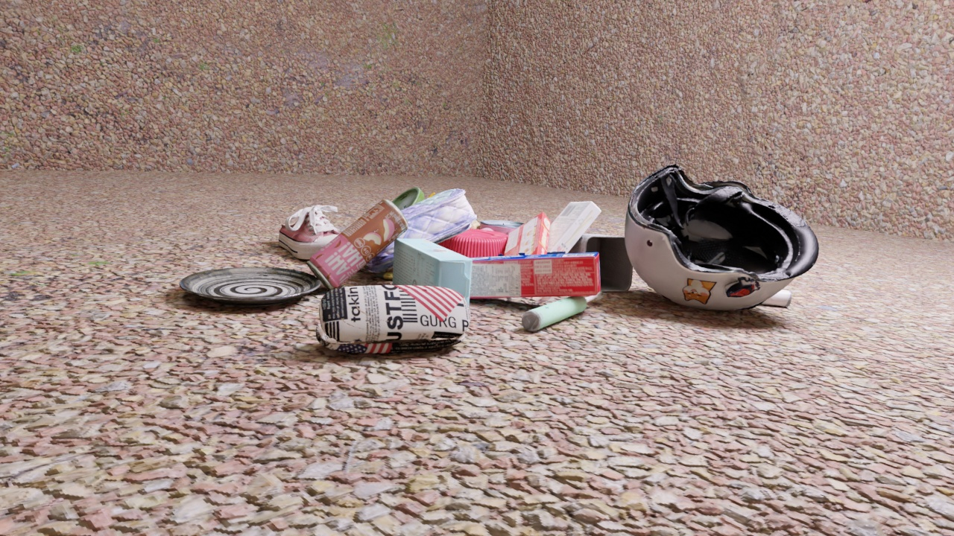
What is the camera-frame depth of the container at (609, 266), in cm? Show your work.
Opposite edges: (570, 252), (626, 252)
Actual span parallel to the image plane ~ 9.4 cm
Apparent span = 626 - 570 = 56 px
Focal length ~ 680 px
Depth = focal length * actual span / apparent span = 680 * 9.4 / 56 = 114.1 cm
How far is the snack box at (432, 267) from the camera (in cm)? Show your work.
Opposite edges: (394, 257), (471, 279)
Actual span parallel to the image plane ~ 11.2 cm
Apparent span = sqrt((471 - 394)**2 + (279 - 257)**2) = 80 px
Depth = focal length * actual span / apparent span = 680 * 11.2 / 80 = 95.2 cm
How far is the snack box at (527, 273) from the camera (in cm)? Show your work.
Opposite edges: (471, 277), (599, 274)
Actual span parallel to the image plane ~ 18.1 cm
Apparent span = sqrt((599 - 471)**2 + (277 - 274)**2) = 128 px
Depth = focal length * actual span / apparent span = 680 * 18.1 / 128 = 96.2 cm
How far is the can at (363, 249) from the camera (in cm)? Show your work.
Opposite edges: (318, 277), (400, 210)
Actual span parallel to the image plane ~ 15.1 cm
Apparent span = sqrt((400 - 318)**2 + (277 - 210)**2) = 106 px
Depth = focal length * actual span / apparent span = 680 * 15.1 / 106 = 96.9 cm
